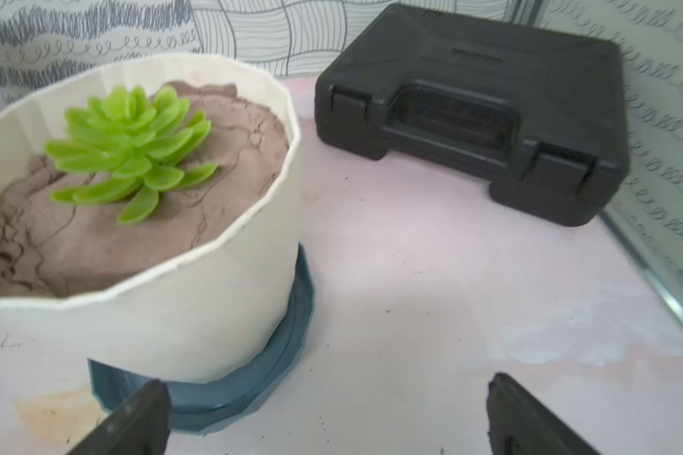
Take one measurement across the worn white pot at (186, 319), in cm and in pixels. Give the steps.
Actual size ≈ 13.9 cm
Edges: (83, 354), (140, 58)
Size in the image = sqrt((140 - 83)^2 + (354 - 58)^2) = 301 px
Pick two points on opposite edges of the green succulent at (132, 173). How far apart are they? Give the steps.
Actual size ≈ 5.1 cm
Edges: (120, 86), (139, 221)
Size in the image = sqrt((139 - 120)^2 + (221 - 86)^2) = 136 px
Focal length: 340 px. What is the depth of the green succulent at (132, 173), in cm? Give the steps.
Distance = focal length * actual size / size in the image = 340 * 5.1 / 136 = 12.7 cm
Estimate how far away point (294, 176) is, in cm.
12.8
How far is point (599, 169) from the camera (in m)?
0.215
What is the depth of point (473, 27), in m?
0.336
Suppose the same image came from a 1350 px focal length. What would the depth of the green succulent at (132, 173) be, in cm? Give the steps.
Distance = focal length * actual size / size in the image = 1350 * 5.1 / 136 = 50.6 cm
